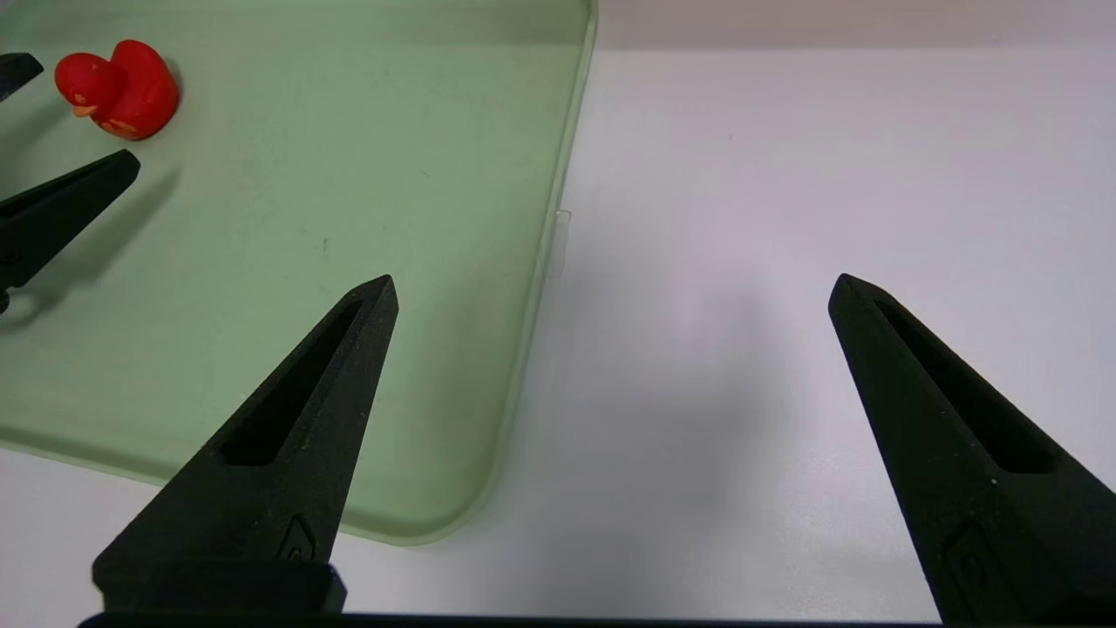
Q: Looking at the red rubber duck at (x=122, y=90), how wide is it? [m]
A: The estimated width of the red rubber duck at (x=122, y=90) is 0.049 m.
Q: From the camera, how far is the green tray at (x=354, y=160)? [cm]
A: Along the camera's viewing axis, the green tray at (x=354, y=160) is 27.1 cm out.
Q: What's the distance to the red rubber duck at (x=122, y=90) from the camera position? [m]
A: The red rubber duck at (x=122, y=90) lies at roughly 0.284 m from the camera.
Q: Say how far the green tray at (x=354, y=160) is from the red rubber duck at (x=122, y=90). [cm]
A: The direct distance between the green tray at (x=354, y=160) and the red rubber duck at (x=122, y=90) works out to 13.0 cm.
